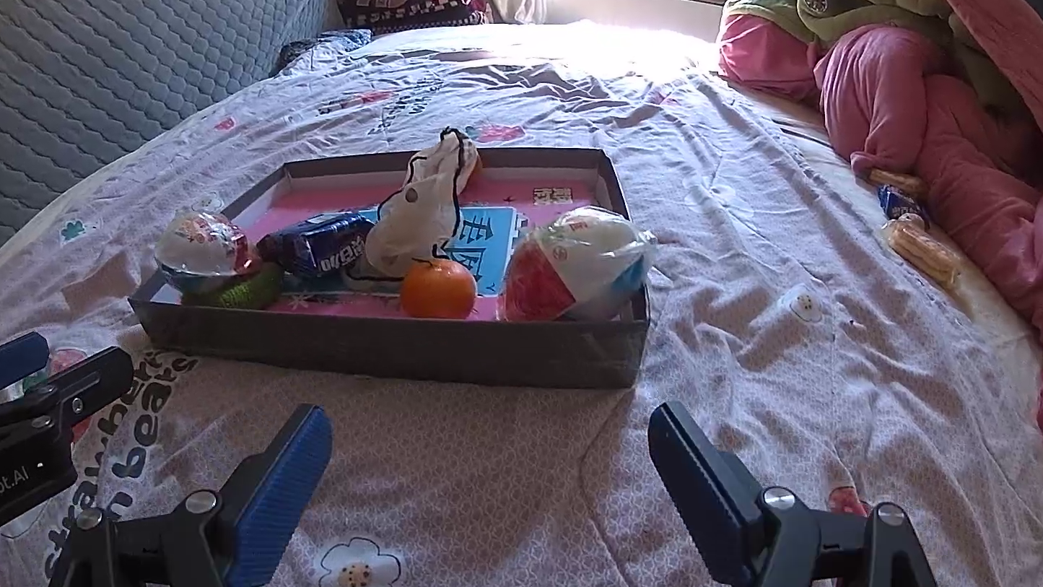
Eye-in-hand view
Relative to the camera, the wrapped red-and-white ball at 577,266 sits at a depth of 6.8 inches.
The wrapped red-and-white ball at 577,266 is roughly 2.4 inches across.
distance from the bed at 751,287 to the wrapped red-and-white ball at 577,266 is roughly 5.4 inches
